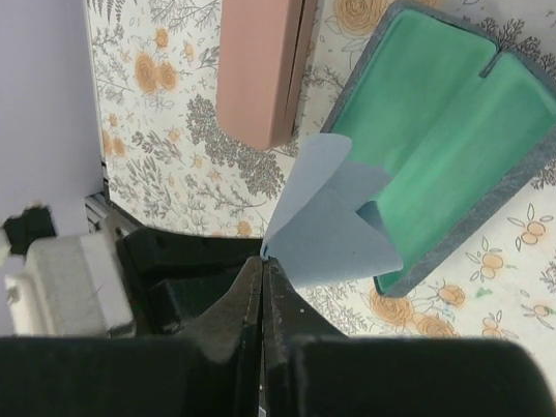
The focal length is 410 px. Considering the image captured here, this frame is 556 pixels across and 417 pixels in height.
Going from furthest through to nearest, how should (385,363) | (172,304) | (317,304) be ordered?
(317,304) → (172,304) → (385,363)

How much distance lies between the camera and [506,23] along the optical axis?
0.23 m

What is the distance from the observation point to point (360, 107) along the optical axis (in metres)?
0.26

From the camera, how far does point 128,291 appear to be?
0.18 metres

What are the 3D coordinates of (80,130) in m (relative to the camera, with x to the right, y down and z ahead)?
(-0.321, -0.126, 0.647)

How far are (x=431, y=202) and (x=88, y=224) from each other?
65.3cm

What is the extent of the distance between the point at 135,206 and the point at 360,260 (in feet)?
1.62

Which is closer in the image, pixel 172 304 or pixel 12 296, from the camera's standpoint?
pixel 12 296

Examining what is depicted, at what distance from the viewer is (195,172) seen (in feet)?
1.54

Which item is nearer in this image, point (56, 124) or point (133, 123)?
point (133, 123)

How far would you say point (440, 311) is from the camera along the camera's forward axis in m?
0.32

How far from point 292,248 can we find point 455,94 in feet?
0.53

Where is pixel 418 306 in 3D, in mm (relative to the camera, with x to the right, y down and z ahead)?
(115, 81, 333)

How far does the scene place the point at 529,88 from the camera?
205mm

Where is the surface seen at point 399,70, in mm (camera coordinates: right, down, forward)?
(71, -81, 240)

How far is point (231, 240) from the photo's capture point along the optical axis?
0.23 metres

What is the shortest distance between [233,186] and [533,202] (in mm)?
274

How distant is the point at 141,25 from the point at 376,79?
314 mm

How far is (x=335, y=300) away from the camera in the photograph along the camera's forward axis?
0.39 metres

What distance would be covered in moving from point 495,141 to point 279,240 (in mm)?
155

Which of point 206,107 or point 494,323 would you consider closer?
point 494,323

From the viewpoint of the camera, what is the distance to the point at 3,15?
50.1 centimetres

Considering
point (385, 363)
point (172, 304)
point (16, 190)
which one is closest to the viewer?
point (385, 363)
